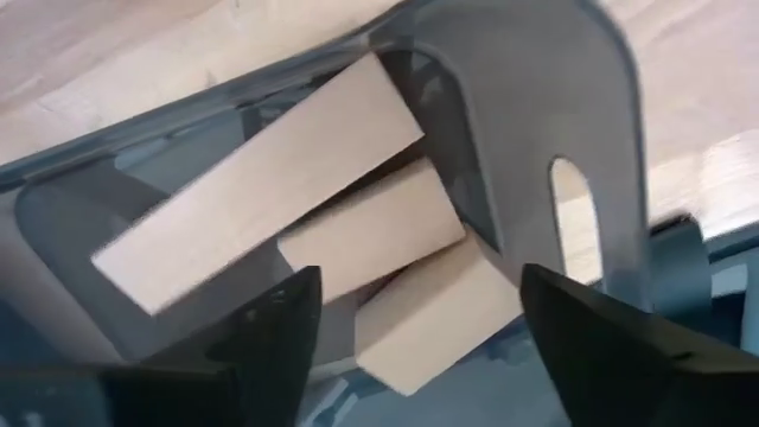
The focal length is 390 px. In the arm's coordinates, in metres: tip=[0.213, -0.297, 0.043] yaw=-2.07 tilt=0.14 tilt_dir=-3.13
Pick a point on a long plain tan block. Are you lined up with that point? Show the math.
Long plain tan block: pixel (344, 131)
Where the gripper would land: (404, 226)
Offset right in the image ≈ -0.021 m
Offset up in the image ≈ 0.036 m
Image right, in the arm's axes = (cos(yaw), sin(yaw)) = (cos(-2.07), sin(-2.07)) = (-0.479, -0.878)
Image up, in the arm's axes = (-sin(yaw), cos(yaw)) = (0.878, -0.479)
Move = offset right × image right + offset up × image up = -0.021 × (-0.479, -0.878) + 0.036 × (0.878, -0.479) = (0.042, 0.001) m
Target = tip + move = (0.213, -0.297) + (0.042, 0.001) = (0.255, -0.296) m
Length of the move = √(0.042² + 0.001²) = 0.042 m
Lined up (within 0.02 m)? 0.042 ≥ 0.02, so no
